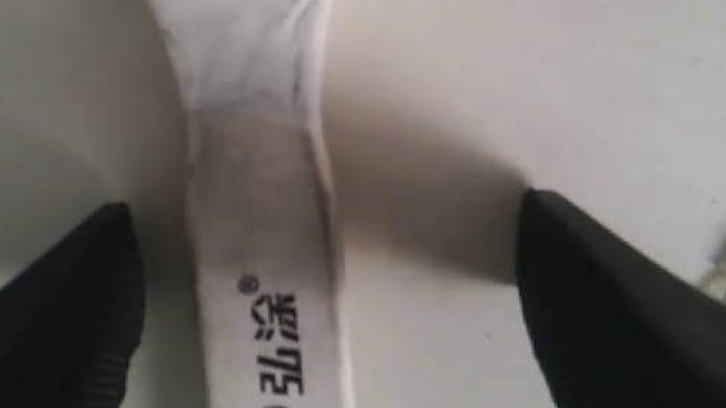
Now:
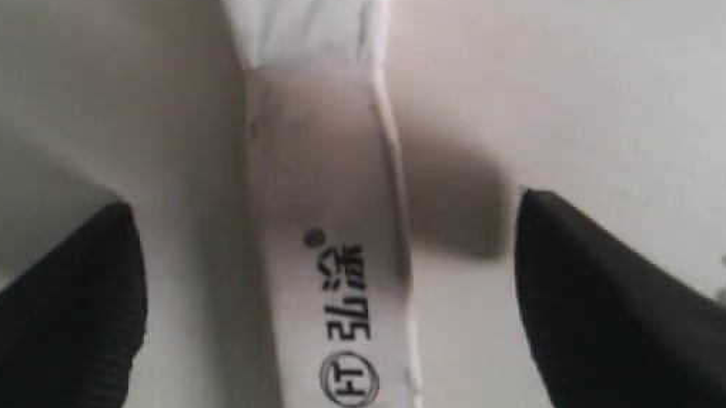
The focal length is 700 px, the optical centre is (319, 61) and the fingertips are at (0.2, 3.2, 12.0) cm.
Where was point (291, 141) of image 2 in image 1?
[228, 184]
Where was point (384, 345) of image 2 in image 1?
[317, 402]
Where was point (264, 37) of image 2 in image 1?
[204, 82]
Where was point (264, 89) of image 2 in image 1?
[204, 131]
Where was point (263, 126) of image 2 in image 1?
[201, 168]
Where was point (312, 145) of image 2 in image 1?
[248, 189]
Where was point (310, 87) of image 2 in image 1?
[247, 132]
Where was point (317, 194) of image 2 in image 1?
[252, 238]
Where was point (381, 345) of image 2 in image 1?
[314, 402]
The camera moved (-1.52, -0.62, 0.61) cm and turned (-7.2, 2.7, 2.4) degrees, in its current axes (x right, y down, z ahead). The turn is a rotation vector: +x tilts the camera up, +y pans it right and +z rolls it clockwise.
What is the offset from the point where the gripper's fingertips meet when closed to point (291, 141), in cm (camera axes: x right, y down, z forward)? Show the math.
Match in image 1: (228, 184)
Lens distortion: small
Corrected for the turn = (228, 184) rotated by (7.2, -2.7, -2.4) degrees = (199, 100)
Parallax in x = 199 − 291 = -92 px
Pixels from centre = 199 − 319 = -120 px
Depth = (focal length × move right − pixels from centre × move ahead) ÷ parallax = (700 × (-1.52) − (-120) × 0.61) ÷ (-92) = (-1064 − (-73.2)) ÷ (-92) = -990.8 ÷ (-92) = 10.8 cm
Right of the camera = (x − centre x) × depth ÷ focal length = (291 − 319) × 10.8 ÷ 700 = -0.4 cm
Down from the camera = (y − centre y) × depth ÷ focal length = (141 − 61) × 10.8 ÷ 700 = 1.2 cm
Offset = (right, down, depth) − fingertips = (-0.4, 1.2, 10.8) − (0.2, 3.2, 12.0) = (-0.6, -2.0, -1.2) cm
Between the fingers? no
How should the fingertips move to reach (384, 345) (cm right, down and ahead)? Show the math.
Match in image 1: (317, 402)
Lens distortion: small
Corrected for the turn = (317, 402) rotated by (7.2, -2.7, -2.4) degrees = (297, 300)
Parallax in x = 297 − 384 = -87 px
Pixels from centre = 297 − 319 = -22 px
Depth = (focal length × move right − pixels from centre × move ahead) ÷ parallax = (700 × (-1.52) − (-22) × 0.61) ÷ (-87) = (-1064 − (-13.42)) ÷ (-87) = -1050.58 ÷ (-87) = 12.1 cm
Right of the camera = (x − centre x) × depth ÷ focal length = (384 − 319) × 12.1 ÷ 700 = 1.1 cm
Down from the camera = (y − centre y) × depth ÷ focal length = (345 − 61) × 12.1 ÷ 700 = 4.9 cm
Offset = (right, down, depth) − fingertips = (1.1, 4.9, 12.1) − (0.2, 3.2, 12.0) = (0.9, 1.7, 0.1) cm
Between the fingers? maybe
